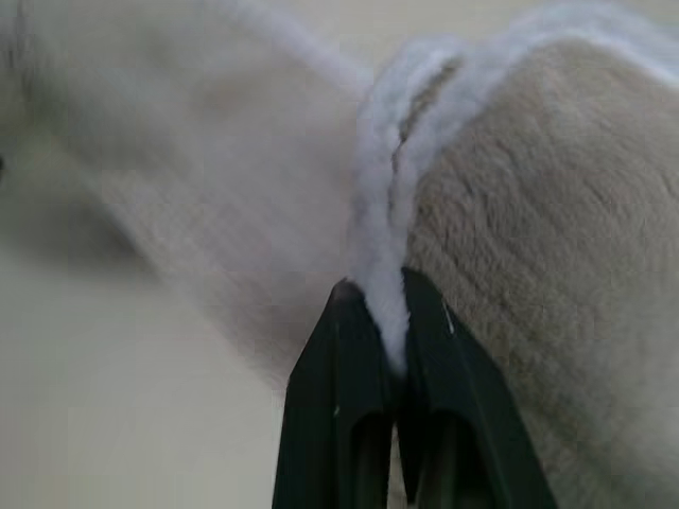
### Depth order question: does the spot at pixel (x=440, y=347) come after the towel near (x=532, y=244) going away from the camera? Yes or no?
no

